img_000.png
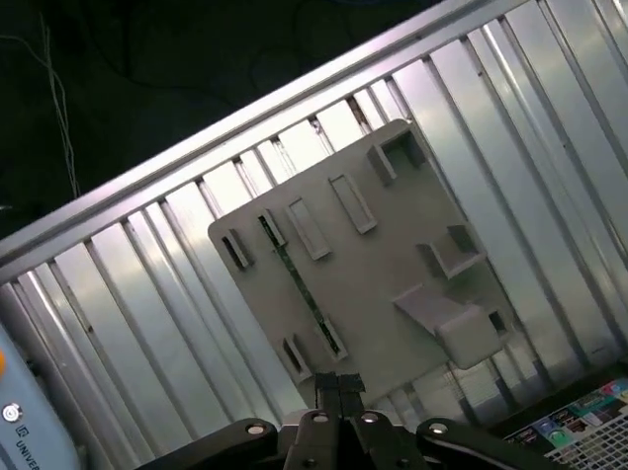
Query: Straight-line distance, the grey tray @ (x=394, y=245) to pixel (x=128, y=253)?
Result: 0.248 m
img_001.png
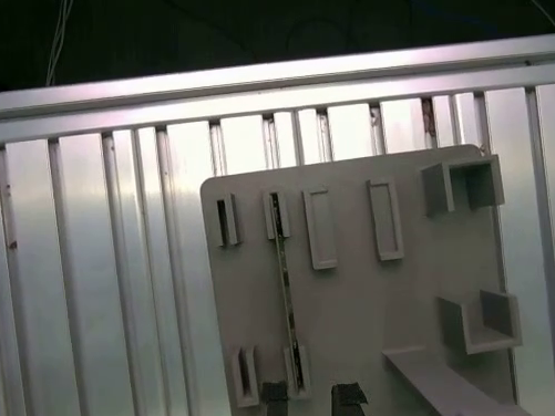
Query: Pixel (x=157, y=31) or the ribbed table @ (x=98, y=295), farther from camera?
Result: Pixel (x=157, y=31)
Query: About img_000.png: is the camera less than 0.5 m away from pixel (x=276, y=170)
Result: Yes
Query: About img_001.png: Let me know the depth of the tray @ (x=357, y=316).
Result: 0.313 m
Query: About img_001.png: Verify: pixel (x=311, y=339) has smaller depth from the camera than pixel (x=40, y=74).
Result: Yes
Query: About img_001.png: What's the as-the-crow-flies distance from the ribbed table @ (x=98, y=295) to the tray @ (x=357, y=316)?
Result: 0.191 m
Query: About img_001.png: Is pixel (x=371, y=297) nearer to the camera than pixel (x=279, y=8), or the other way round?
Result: Pixel (x=371, y=297)
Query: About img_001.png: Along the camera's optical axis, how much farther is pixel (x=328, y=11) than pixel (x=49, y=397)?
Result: 0.851 m
